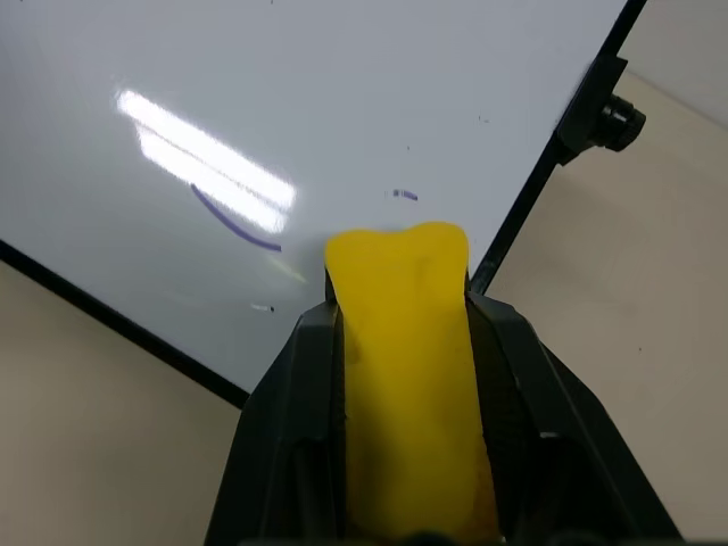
Question: The surface at [473, 495] and the surface at [466, 122]: which is further from the camera?
Answer: The surface at [466, 122]

Question: depth from camera for the surface at [441, 440]
In cm, please.
Answer: 8cm

Question: Please estimate how far the surface at [473, 495] lies from the surface at [466, 122]. In cm, please.
Answer: 9cm

